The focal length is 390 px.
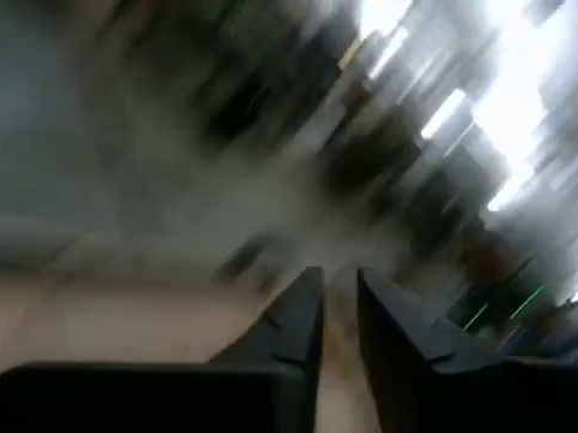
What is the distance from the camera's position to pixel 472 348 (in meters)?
0.062

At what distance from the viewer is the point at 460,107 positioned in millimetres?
2775

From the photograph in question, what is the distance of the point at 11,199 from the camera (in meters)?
1.445

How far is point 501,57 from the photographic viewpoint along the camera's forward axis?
2702 millimetres

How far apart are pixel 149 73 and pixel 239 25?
76.2 cm

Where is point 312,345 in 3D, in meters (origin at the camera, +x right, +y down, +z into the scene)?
(0.004, 0.024, 0.070)

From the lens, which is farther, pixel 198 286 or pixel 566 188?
pixel 566 188

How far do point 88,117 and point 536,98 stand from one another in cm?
289.7

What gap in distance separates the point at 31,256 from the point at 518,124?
3.115 metres

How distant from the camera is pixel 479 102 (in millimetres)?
2752

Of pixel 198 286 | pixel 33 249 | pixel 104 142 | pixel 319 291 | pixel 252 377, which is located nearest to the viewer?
pixel 252 377

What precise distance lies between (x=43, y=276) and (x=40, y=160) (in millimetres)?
1572

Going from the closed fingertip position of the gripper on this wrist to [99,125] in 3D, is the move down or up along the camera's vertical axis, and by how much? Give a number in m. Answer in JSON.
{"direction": "up", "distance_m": 0.503}

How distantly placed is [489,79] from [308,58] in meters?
1.316

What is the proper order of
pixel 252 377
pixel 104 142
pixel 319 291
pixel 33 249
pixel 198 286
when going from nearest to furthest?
pixel 252 377 < pixel 319 291 < pixel 33 249 < pixel 198 286 < pixel 104 142

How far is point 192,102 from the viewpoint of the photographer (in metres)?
2.687

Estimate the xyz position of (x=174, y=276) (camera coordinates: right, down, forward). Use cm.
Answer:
(-13.8, 7.2, 47.8)

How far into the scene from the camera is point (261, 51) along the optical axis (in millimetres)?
2904

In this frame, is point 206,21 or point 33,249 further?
point 206,21

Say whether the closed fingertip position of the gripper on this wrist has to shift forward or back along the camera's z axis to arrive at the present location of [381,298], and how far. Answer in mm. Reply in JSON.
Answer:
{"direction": "back", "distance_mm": 26}

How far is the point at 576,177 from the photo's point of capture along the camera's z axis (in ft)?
8.835

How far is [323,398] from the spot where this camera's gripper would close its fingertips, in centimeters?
50.7

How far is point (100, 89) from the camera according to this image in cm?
235.2

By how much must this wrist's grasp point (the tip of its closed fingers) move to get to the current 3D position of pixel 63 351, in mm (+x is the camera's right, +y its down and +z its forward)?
(-199, 90, 215)

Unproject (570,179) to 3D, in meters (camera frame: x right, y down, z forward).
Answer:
(2.038, -0.266, 2.708)

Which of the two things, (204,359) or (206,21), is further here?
(206,21)

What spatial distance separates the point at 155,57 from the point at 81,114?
2.835 ft
